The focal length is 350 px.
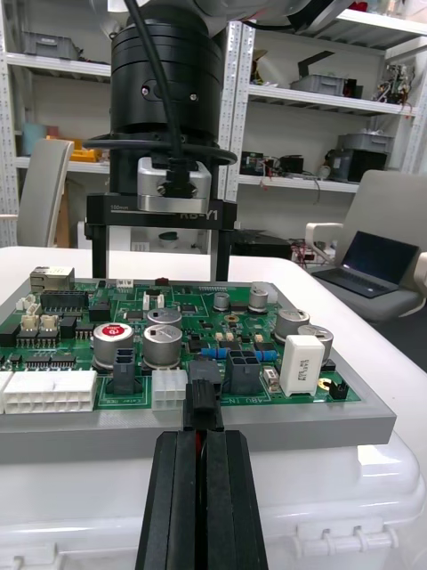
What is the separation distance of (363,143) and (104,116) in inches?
77.24

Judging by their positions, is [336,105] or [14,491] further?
[336,105]

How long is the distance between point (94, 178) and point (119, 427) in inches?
108.54

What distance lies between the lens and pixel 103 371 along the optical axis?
16.0 centimetres

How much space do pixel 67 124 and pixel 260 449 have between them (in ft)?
9.94

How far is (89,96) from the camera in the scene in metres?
2.60

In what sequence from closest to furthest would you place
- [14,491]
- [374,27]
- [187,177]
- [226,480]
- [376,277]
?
1. [226,480]
2. [14,491]
3. [187,177]
4. [376,277]
5. [374,27]

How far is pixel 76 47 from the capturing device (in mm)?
2322

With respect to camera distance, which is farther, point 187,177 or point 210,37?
point 210,37

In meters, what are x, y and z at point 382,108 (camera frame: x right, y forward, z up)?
(1.261, 2.527, 1.285)

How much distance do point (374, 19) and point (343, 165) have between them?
37.47 inches

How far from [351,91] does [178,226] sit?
2.94 m

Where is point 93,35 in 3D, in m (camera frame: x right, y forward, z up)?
(-0.833, 2.462, 1.775)

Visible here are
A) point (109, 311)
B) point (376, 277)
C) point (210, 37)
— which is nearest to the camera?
point (109, 311)

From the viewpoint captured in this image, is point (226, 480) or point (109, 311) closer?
point (226, 480)

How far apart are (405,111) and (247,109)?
1157 mm

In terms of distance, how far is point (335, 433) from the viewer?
140 mm

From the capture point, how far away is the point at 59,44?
2069mm

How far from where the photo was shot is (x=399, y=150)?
273.1 centimetres

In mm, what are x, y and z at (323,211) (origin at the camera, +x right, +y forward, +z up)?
(955, 2950, 612)

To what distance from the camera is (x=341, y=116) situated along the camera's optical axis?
2.83m

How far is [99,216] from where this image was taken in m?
0.25

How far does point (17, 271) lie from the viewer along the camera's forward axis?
678 mm
